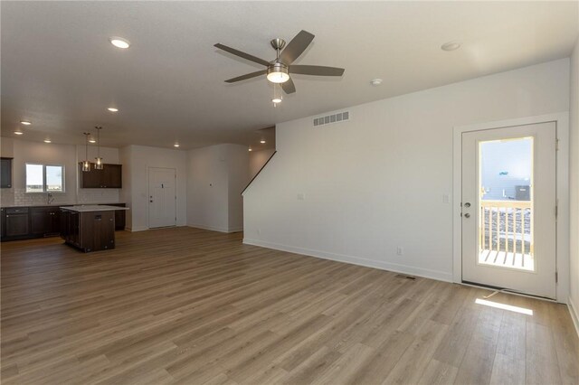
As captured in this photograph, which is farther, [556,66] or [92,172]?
[92,172]

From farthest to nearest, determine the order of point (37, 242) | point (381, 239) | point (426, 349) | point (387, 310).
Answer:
point (37, 242) → point (381, 239) → point (387, 310) → point (426, 349)

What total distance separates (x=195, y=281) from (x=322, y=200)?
2733 mm

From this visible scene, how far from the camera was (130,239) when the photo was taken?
7.38m

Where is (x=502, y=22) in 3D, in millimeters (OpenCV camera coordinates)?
(1912, -1530, 2484)

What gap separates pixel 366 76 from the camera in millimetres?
3660

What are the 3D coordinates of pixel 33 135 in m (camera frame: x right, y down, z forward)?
(-6.65, -1.49, 7.18)

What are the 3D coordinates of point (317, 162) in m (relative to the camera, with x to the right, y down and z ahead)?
(0.57, -0.61, 5.56)

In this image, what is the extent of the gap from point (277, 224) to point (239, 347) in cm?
398

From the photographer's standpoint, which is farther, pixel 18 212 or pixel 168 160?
pixel 168 160

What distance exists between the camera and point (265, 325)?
274 cm

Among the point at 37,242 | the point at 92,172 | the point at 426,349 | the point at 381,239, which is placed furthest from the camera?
the point at 92,172

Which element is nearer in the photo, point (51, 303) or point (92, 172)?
point (51, 303)

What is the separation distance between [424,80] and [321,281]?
3.17 m

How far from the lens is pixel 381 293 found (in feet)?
11.7

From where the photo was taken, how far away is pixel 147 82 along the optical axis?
12.5ft

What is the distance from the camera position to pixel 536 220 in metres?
3.39

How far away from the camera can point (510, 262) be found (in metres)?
3.58

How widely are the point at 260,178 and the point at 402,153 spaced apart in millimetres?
3385

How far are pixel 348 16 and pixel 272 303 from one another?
3.06 meters

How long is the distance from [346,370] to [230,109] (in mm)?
4468

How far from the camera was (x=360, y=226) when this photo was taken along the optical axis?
194 inches

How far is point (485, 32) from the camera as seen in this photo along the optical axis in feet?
8.62
